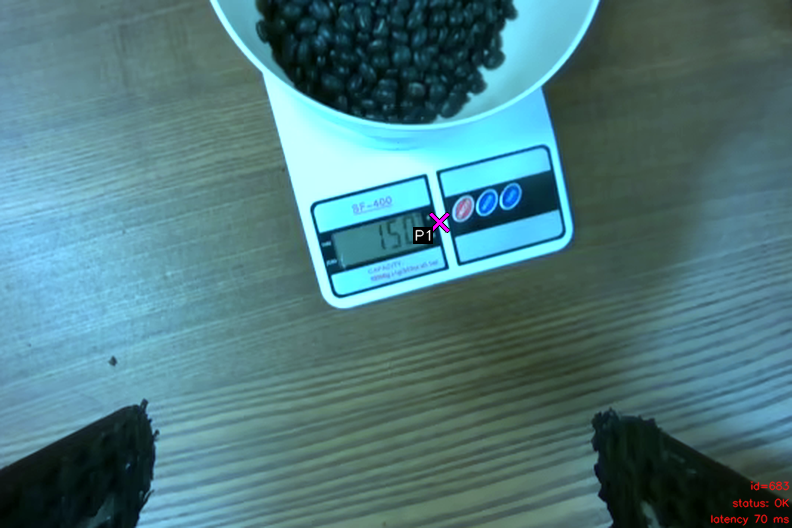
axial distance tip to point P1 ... 18.6 cm
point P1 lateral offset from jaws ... 3.0 cm to the right
